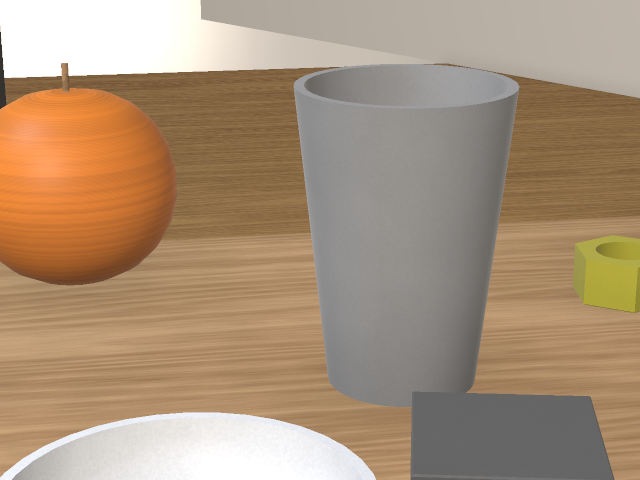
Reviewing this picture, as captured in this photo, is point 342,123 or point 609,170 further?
point 609,170

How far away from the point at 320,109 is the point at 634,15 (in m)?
3.891

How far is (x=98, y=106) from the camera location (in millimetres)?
474

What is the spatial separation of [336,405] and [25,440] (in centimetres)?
9.1

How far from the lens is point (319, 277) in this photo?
39.8 cm

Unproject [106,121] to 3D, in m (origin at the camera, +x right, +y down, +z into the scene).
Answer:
(-0.075, -0.042, 0.469)

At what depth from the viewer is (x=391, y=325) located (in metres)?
0.384

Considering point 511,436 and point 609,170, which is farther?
point 609,170

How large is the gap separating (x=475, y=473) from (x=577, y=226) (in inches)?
12.17

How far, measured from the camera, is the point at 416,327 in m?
0.384

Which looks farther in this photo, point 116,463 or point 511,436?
point 116,463

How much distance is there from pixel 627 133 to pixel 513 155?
42.3 cm

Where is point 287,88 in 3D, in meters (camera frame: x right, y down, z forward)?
(-0.105, -0.489, 4.293)

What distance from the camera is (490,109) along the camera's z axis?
36.6 centimetres

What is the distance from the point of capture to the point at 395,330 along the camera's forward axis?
1.263 ft

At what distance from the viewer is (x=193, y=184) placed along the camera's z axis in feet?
10.511

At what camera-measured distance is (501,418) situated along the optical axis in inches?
11.57
